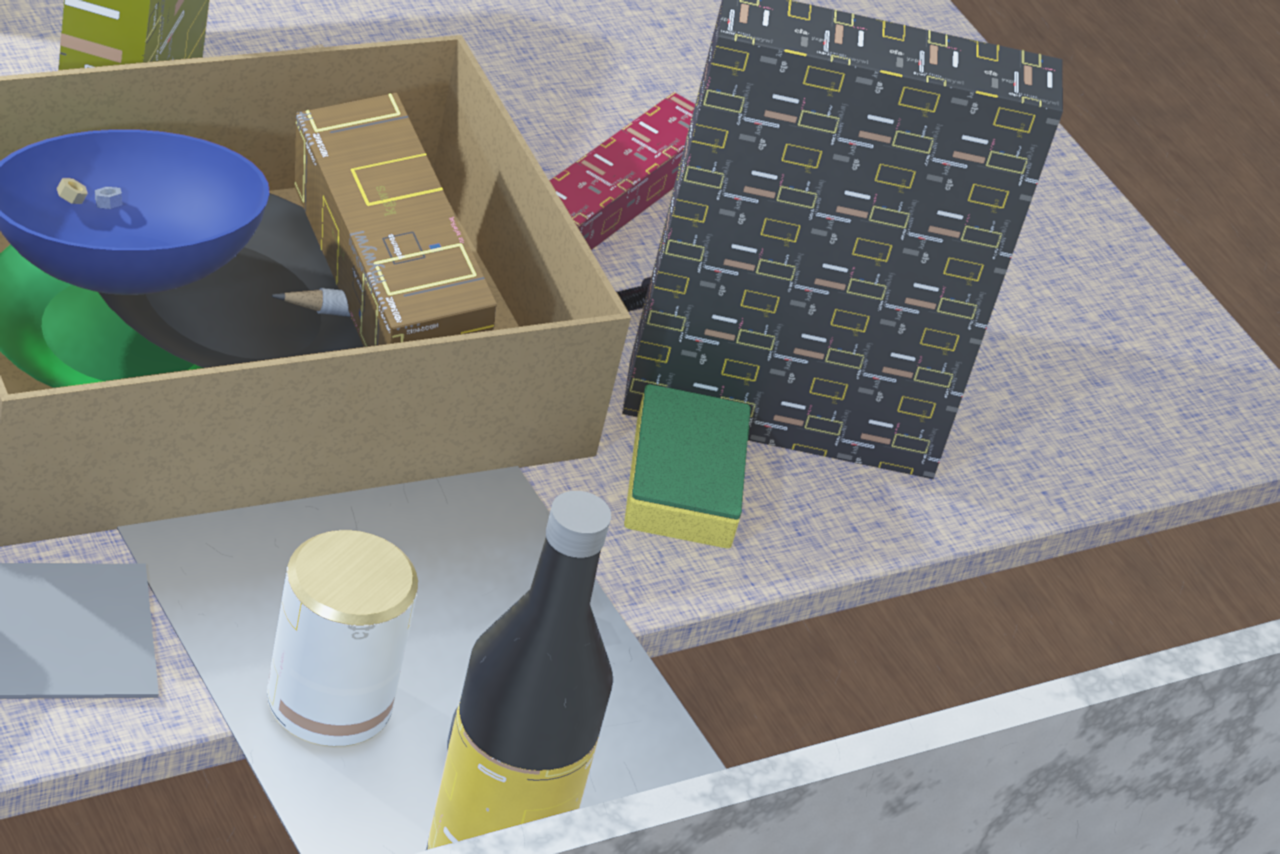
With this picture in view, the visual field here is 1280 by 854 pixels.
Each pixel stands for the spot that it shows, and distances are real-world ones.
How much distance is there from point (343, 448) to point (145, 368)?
159mm

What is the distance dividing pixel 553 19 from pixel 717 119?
514 mm

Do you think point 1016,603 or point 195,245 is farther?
point 1016,603

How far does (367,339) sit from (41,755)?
0.377 metres

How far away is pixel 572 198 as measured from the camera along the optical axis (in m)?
2.177

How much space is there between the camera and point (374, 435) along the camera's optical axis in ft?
6.380

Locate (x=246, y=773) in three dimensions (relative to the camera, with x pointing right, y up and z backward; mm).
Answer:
(-333, -294, -2659)

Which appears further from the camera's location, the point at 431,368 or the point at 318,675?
the point at 431,368

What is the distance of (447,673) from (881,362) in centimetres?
36.5

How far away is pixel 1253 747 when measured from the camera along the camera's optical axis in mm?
1681

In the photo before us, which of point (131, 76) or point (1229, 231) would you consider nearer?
point (131, 76)

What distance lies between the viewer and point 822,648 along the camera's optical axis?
2905mm

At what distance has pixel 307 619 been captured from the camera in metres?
1.747

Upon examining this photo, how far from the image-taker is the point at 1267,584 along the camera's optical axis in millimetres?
3093

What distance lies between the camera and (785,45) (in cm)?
188.1

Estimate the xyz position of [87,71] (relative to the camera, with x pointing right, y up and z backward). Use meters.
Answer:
(-0.360, 0.231, -2.043)

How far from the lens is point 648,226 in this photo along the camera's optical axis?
7.329ft

